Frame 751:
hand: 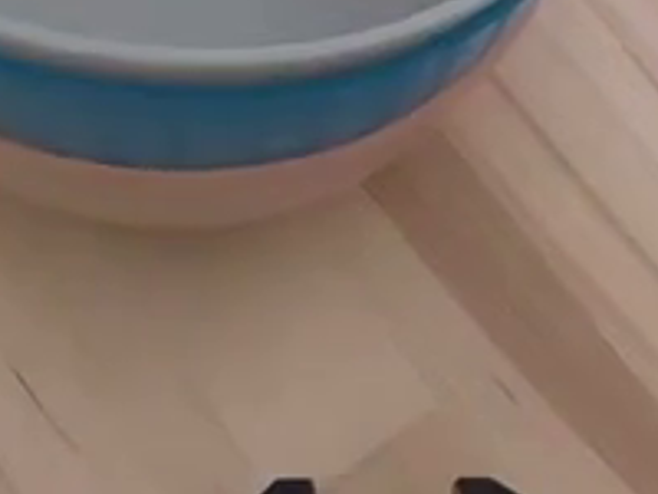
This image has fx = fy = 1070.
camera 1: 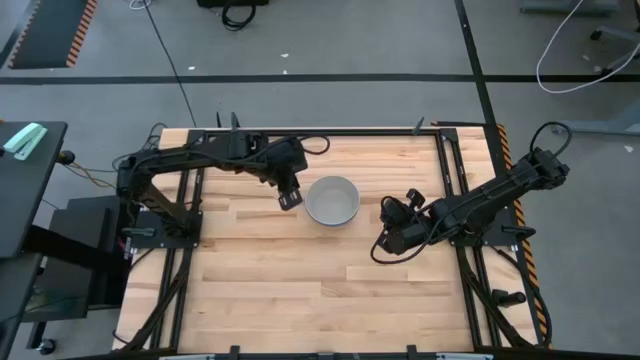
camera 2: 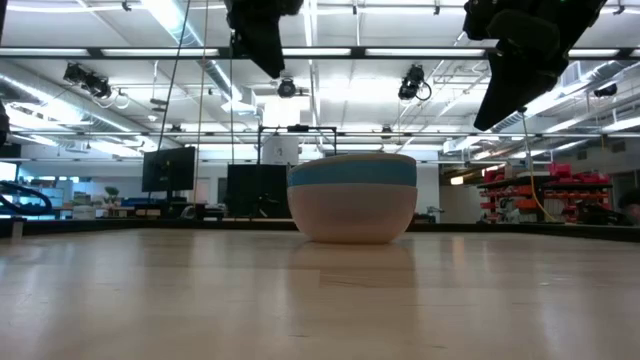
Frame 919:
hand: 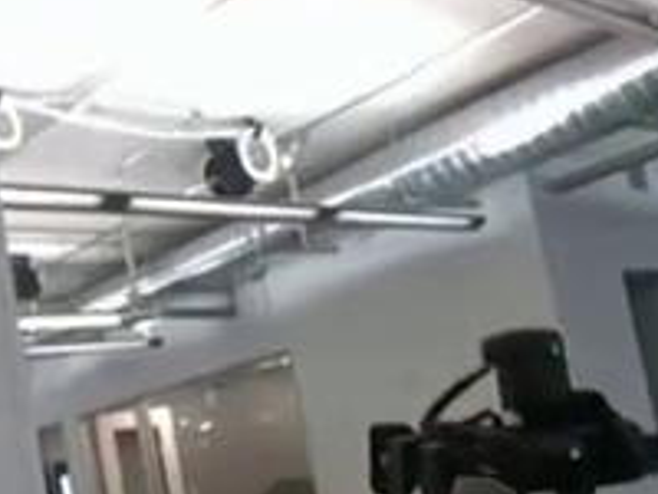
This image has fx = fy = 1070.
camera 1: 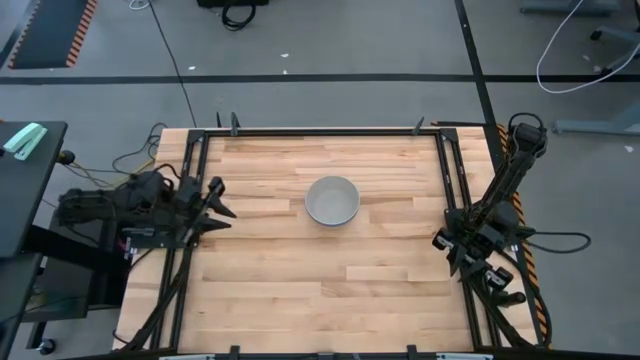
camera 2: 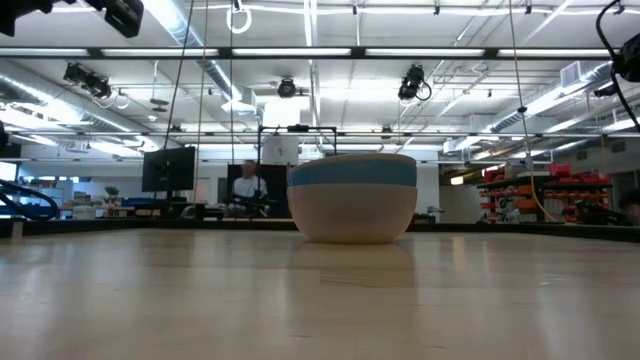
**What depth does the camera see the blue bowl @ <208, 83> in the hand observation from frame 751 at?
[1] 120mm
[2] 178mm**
2

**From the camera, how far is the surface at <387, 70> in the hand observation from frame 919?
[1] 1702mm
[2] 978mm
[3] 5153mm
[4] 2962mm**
3

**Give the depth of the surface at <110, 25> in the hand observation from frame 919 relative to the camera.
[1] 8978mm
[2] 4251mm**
2

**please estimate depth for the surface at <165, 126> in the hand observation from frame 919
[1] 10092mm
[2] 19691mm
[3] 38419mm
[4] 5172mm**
4

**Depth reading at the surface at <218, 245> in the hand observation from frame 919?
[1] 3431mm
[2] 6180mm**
2

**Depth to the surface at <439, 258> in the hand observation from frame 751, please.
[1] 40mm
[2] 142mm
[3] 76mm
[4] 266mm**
4

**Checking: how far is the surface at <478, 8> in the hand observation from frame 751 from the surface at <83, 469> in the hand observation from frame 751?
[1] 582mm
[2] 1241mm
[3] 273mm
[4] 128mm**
4

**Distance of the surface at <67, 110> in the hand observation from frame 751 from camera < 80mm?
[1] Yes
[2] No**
2

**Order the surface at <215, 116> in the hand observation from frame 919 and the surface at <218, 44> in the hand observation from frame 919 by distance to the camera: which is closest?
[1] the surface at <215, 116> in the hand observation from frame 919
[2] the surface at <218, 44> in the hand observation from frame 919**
2

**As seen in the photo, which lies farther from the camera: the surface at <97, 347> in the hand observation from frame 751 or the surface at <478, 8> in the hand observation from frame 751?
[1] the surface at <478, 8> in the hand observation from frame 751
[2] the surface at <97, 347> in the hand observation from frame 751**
2

